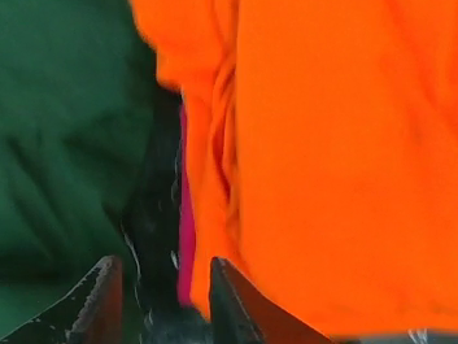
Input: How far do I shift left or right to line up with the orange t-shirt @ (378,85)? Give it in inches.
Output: Right: 3.7 inches.
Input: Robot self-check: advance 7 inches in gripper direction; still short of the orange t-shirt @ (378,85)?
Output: No.
